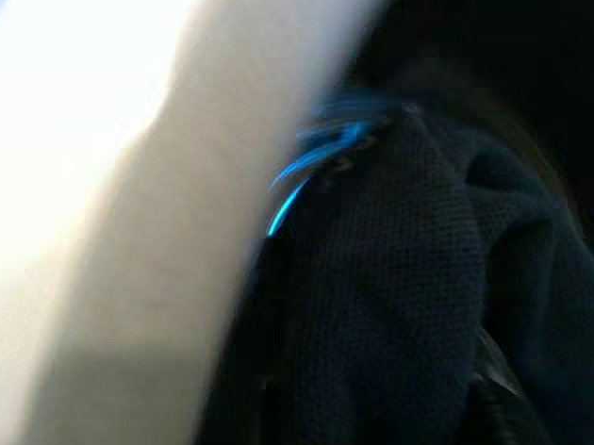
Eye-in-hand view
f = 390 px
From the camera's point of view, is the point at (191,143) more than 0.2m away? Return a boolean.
False
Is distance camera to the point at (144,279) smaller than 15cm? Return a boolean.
True
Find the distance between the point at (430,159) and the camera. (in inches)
Estimated at 2.5in.
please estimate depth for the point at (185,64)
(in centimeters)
It's 9.0cm away.
